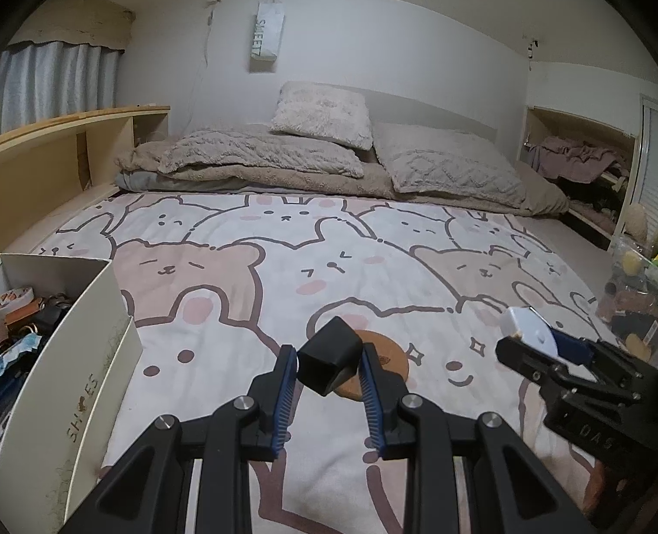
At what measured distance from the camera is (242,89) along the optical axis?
0.961m

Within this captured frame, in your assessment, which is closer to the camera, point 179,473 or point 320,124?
point 179,473

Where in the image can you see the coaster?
[387, 367]

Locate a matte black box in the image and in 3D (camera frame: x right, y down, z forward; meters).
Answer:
(330, 361), at (0.000, 0.038, 0.103)

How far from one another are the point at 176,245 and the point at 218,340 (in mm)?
277

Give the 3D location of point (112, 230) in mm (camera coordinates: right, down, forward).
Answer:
(-498, -95, 462)

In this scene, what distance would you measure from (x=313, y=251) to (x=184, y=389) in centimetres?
32.8

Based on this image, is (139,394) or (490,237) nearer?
(139,394)

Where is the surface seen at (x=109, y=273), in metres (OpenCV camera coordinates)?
(-0.199, 0.002, 0.181)

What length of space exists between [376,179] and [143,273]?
2.396ft

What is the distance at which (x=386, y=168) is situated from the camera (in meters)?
0.894

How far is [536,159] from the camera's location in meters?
1.108

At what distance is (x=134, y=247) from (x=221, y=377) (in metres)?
0.371

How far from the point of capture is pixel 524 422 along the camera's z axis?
0.194m

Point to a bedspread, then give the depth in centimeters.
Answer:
(285,263), 44.2 centimeters

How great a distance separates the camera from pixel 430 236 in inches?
23.83

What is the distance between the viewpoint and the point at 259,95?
991 millimetres

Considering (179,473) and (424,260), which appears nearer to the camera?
(179,473)

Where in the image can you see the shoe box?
[91, 334]

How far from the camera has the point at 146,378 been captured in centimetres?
21.1

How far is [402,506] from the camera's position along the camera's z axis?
0.136 meters
